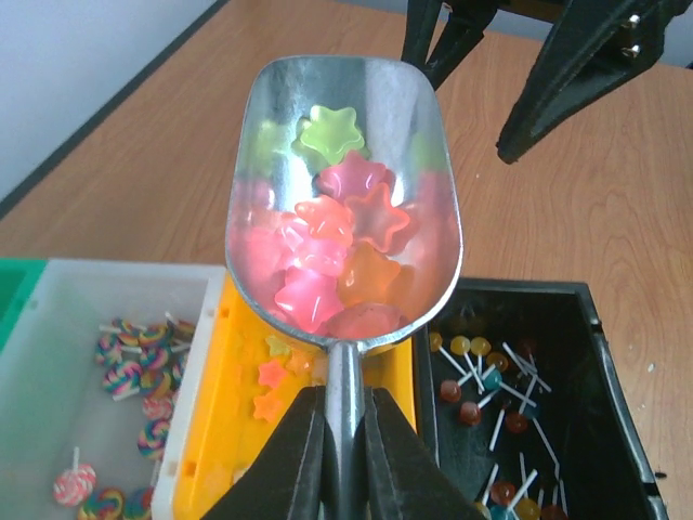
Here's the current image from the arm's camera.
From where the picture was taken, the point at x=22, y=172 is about 44.7 centimeters away.
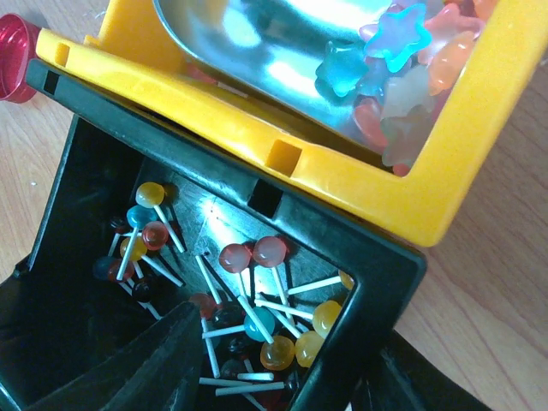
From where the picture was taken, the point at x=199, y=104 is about 8.3 centimeters away.
